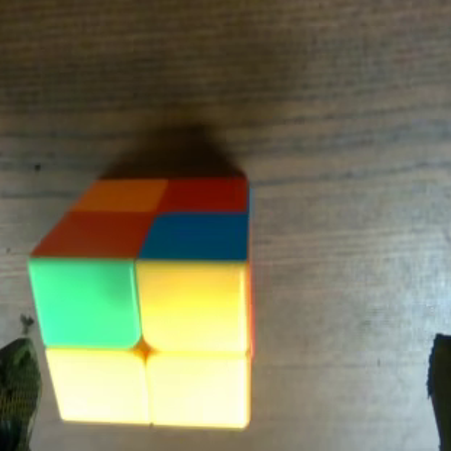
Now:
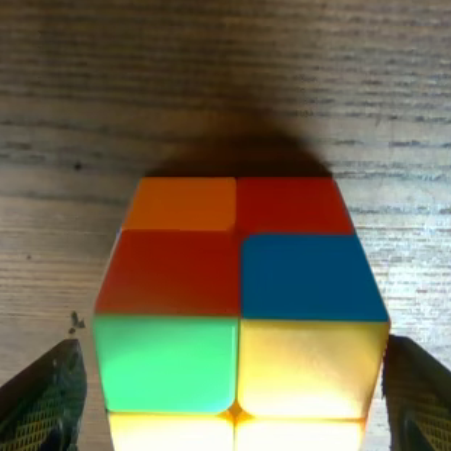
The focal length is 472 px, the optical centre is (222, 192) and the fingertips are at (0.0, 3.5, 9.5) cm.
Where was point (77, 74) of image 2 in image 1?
[28, 92]
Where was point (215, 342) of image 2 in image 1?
[118, 280]
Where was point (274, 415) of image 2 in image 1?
[175, 349]
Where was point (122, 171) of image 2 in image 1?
[71, 168]
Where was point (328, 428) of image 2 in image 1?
[220, 361]
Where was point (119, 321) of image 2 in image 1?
[46, 262]
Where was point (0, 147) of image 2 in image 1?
out of view
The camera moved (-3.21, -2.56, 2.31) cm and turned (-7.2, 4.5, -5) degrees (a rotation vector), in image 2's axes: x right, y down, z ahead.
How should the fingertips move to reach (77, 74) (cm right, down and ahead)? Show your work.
Match in image 1: (28, 92)
Lens distortion: small
Corrected for the turn = (28, 92) rotated by (7.2, -4.5, 5) degrees = (-12, 3)
Shift in x = -12 - 77 = -89 px
Pixels from centre = -12 - 222 = -234 px
Depth = (focal length · move right - pixels from centre · move ahead) / shift = (472 · (-3.21) - (-234) · 2.31) / (-89) = (-1515.12 - (-540.54)) / (-89) = -974.58 / (-89) = 11.0 cm
Right of the camera = (x - centre x) · depth / focal length = (77 - 222) · 11.0 / 472 = -3.4 cm
Down from the camera = (y - centre y) · depth / focal length = (74 - 192) · 11.0 / 472 = -2.8 cm
Offset = (right, down, depth) - fingertips = (-3.4, -2.8, 11.0) - (0.0, 3.5, 9.5) = (-3.4, -6.3, 1.5) cm
If I closed now, would that point be between the fingertips? no
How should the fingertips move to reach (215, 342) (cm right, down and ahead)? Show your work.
Match in image 1: (118, 280)
Lens distortion: small
Corrected for the turn = (118, 280) rotated by (7.2, -4.5, 5) degrees = (75, 210)
Shift in x = 75 - 215 = -140 px
Pixels from centre = 75 - 222 = -147 px
Depth = (focal length · move right - pixels from centre · move ahead) / shift = (472 · (-3.21) - (-147) · 2.31) / (-140) = (-1515.12 - (-339.57)) / (-140) = -1175.55 / (-140) = 8.4 cm
Right of the camera = (x - centre x) · depth / focal length = (215 - 222) · 8.4 / 472 = -0.1 cm
Down from the camera = (y - centre y) · depth / focal length = (342 - 192) · 8.4 / 472 = 2.7 cm
Offset = (right, down, depth) - fingertips = (-0.1, 2.7, 8.4) - (0.0, 3.5, 9.5) = (-0.1, -0.8, -1.1) cm
If I closed now, would that point be between the fingertips? maybe
